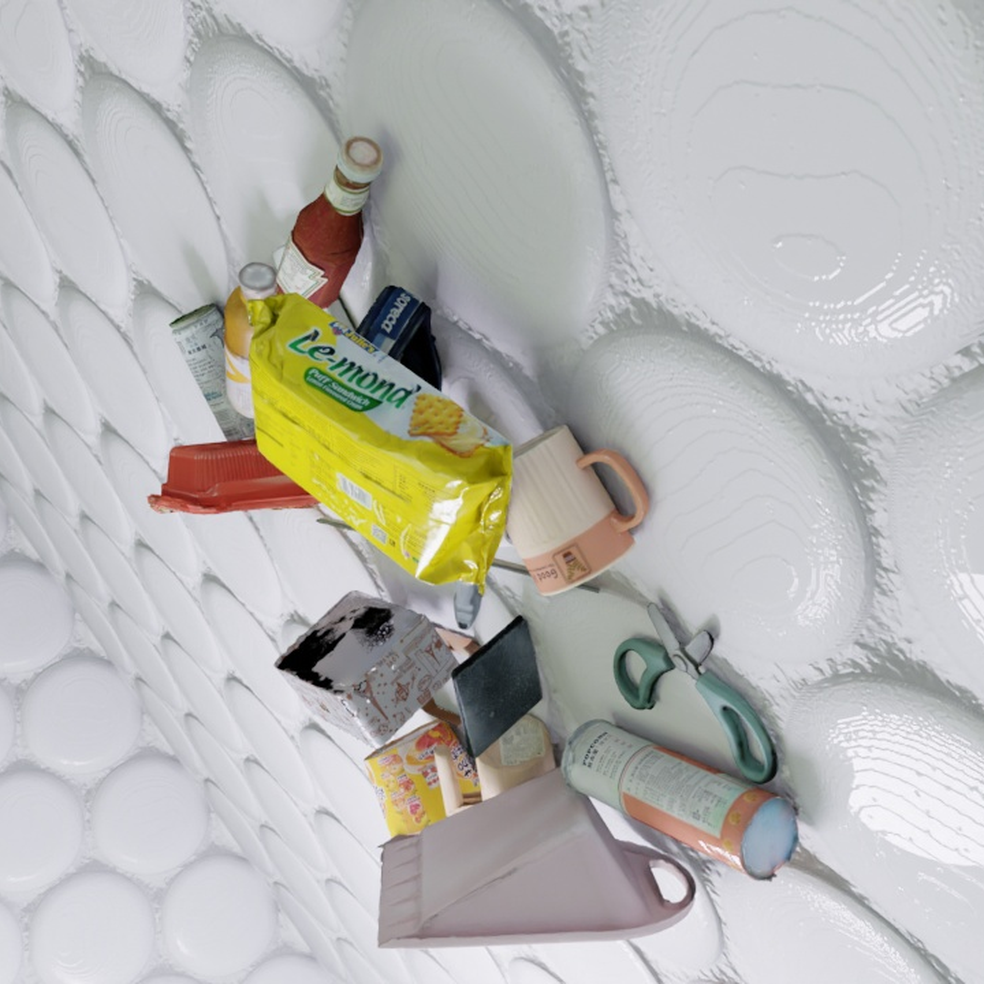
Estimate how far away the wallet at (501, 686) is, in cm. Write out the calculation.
Endpoints: (520, 615), (473, 757)
Real size ≈ 14.3 cm
Apparent size = √((520 − 473)² + (757 − 615)²) = 150 px
Focal length ≈ 1250 px
Depth = focal length × real size ÷ apparent size = 1250 × 14.3 ÷ 150 = 119.2 cm
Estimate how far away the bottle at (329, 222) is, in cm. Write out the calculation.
Endpoints: (370, 138), (299, 295)
Real size ≈ 14.0 cm
Apparent size = √((370 − 299)² + (295 − 138)²) = 172 px
Depth = focal length × real size ÷ apparent size = 1250 × 14.0 ÷ 172 = 101.7 cm
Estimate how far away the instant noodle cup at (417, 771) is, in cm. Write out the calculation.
Endpoints: (380, 806), (473, 760)
Real size ≈ 12.1 cm
Apparent size = √((473 − 380)² + (806 − 760)²) = 104 px
Depth = focal length × real size ÷ apparent size = 1250 × 12.1 ÷ 104 = 145.4 cm
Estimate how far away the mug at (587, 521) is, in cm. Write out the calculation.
Endpoints: (530, 439), (606, 569)
Real size ≈ 11.4 cm
Apparent size = √((606 − 530)² + (569 − 439)²) = 151 px
Depth = focal length × real size ÷ apparent size = 1250 × 11.4 ÷ 151 = 94.4 cm
